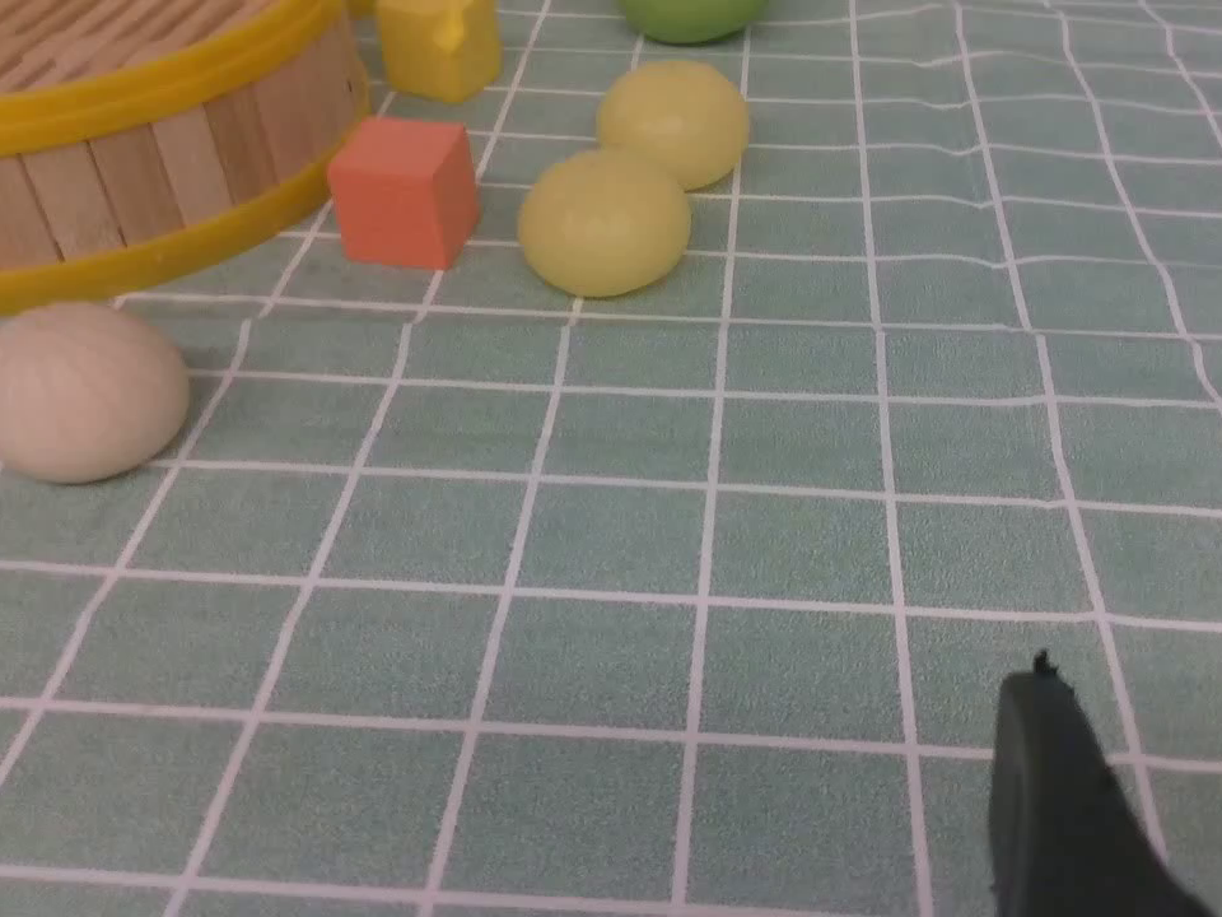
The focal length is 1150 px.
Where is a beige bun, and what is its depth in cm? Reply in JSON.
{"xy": [78, 391], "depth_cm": 30.7}
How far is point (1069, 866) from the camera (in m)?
0.08
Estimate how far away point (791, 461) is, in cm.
32.6
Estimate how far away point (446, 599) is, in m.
0.29
